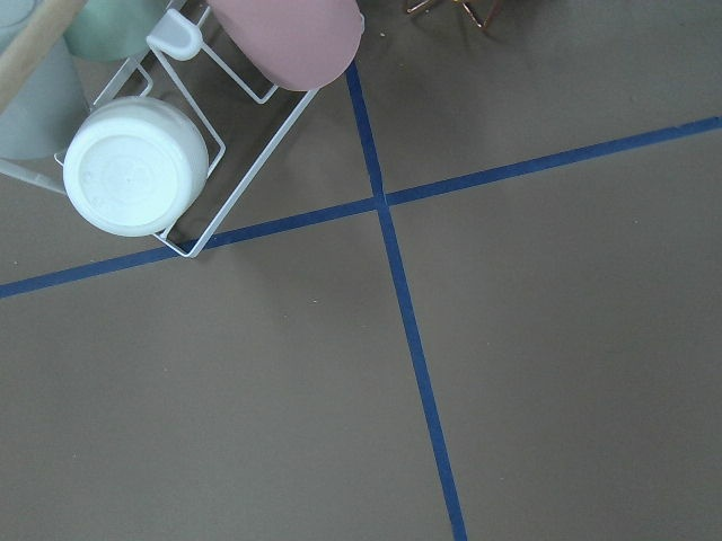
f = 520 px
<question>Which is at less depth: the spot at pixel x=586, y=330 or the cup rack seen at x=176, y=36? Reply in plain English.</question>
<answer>The cup rack seen at x=176, y=36 is in front.</answer>
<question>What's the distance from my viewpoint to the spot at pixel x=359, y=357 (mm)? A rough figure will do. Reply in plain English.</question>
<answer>Somewhere near 408 mm.</answer>
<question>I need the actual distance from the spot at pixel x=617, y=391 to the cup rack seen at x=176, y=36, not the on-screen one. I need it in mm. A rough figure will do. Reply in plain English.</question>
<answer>My estimate is 382 mm.</answer>
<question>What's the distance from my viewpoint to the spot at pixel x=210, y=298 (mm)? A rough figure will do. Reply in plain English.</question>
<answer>Its depth is about 412 mm.</answer>
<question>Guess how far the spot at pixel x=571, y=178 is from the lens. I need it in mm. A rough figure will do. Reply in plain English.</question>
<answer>It's roughly 406 mm from the lens.</answer>
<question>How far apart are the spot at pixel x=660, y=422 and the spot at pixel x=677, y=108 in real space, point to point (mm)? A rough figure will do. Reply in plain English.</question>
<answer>Best guess: 242 mm.</answer>
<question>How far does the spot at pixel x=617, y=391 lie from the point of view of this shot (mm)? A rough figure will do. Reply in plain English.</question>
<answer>Maybe 402 mm.</answer>
